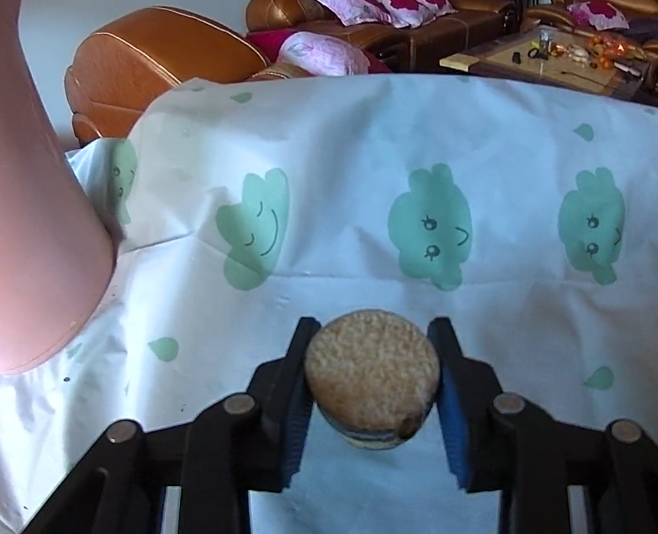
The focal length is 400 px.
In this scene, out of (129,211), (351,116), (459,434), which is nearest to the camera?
(459,434)

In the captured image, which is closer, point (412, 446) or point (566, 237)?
point (412, 446)

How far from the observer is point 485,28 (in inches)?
93.82

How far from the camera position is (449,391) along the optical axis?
0.289ft

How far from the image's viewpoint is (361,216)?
206 mm

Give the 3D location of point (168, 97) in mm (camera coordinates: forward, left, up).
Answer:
(226, 107, 106)

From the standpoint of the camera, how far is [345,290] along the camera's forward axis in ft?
0.629

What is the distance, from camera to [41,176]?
0.168m

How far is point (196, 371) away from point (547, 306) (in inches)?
6.42

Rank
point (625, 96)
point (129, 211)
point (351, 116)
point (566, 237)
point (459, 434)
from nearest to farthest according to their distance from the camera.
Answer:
1. point (459, 434)
2. point (566, 237)
3. point (351, 116)
4. point (129, 211)
5. point (625, 96)

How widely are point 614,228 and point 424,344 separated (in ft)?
0.522

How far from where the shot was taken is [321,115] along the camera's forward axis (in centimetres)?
21.2

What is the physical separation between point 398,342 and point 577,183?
6.21 inches

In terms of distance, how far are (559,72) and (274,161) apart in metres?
1.584

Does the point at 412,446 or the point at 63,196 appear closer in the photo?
the point at 412,446

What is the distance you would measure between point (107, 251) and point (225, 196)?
9.3cm

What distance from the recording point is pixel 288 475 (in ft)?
0.246

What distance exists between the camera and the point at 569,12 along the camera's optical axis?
237.4 centimetres

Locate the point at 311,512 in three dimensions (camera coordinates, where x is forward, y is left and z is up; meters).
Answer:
(0.123, 0.009, -0.088)

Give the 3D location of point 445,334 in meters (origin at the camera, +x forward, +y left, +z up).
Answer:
(0.106, -0.032, -0.019)

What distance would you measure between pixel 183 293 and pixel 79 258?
83 mm

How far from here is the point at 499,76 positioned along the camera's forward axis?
125.9 centimetres
